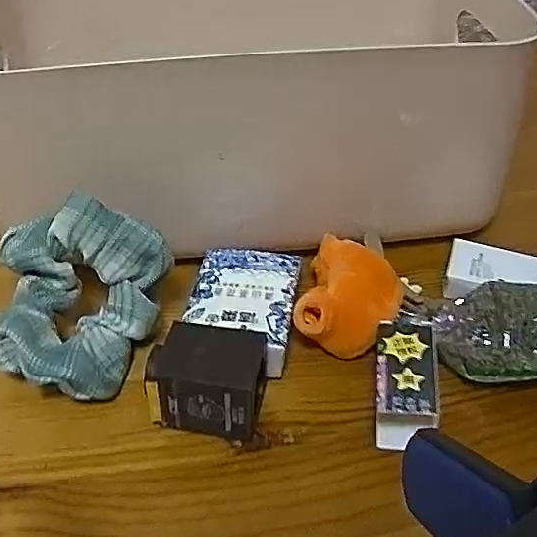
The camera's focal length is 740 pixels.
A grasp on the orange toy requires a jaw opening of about 1.4 inches.
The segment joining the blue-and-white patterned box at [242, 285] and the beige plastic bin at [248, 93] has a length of 3.4 inches.
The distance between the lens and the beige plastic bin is 12.3 inches.
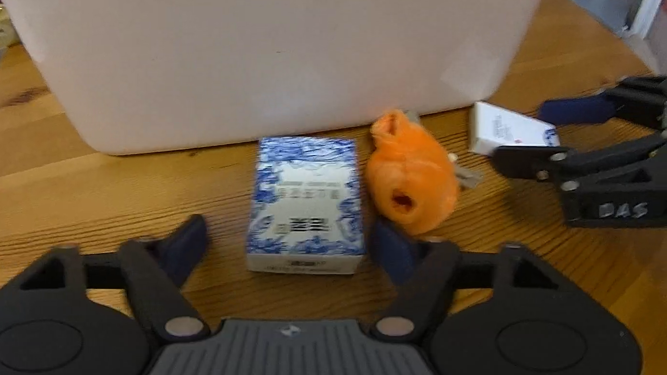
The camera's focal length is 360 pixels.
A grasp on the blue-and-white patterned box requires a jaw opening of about 1.8 inches.
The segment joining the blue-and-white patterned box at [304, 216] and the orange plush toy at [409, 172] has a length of 2.0 inches.
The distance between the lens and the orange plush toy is 6.1 inches.
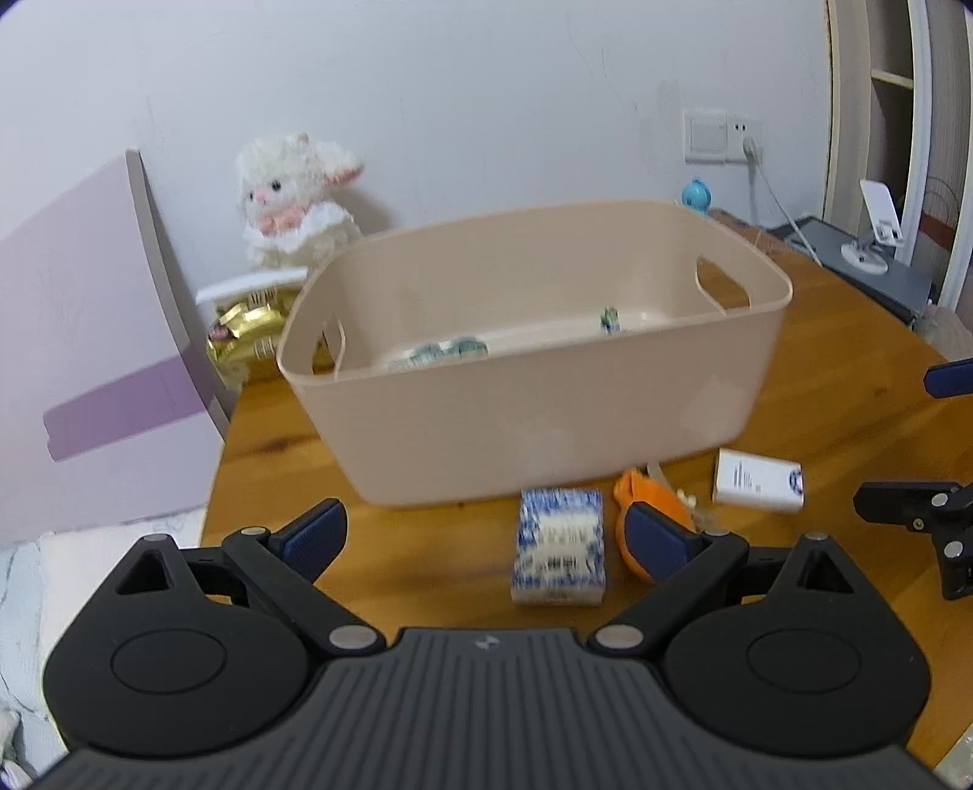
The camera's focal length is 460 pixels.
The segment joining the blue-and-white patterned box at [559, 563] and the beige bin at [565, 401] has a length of 3.3 inches.
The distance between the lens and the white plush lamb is 17.7 inches.
